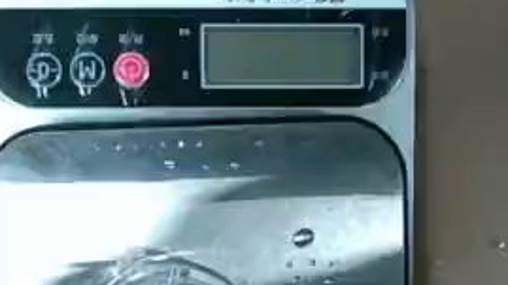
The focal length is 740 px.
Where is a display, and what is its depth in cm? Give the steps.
Location: (246, 55)
Edges: (203, 55), (361, 55)
Apparent span = 361 − 203 = 158 px
True span ≈ 5.3 cm
Distance from the camera = focal length × true span ÷ apparent span = 740 × 5.3 ÷ 158 = 24.8 cm
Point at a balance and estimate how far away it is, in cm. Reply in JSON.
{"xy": [208, 108], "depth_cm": 24.3}
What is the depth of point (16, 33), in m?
0.24
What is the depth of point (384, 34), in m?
0.24
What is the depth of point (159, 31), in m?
0.24
